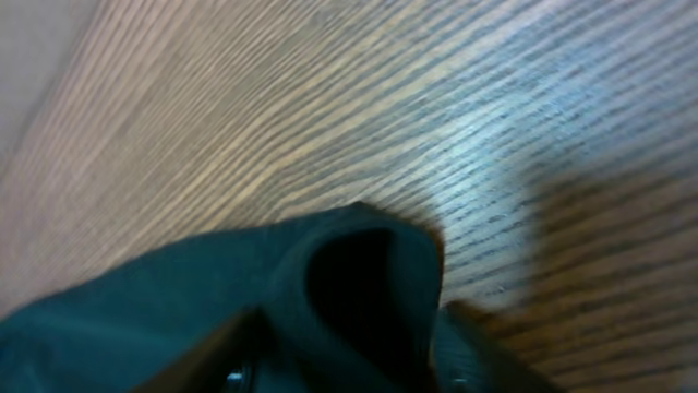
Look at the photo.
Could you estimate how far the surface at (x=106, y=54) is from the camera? roughly 20.0 cm
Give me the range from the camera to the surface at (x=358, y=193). roughly 11.6 cm
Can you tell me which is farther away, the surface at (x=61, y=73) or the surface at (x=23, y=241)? the surface at (x=23, y=241)
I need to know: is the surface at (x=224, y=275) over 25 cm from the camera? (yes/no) no
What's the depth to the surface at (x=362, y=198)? roughly 11.5 cm
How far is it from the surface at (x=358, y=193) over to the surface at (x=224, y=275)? roughly 6.8 cm
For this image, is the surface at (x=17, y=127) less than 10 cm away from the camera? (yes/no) no
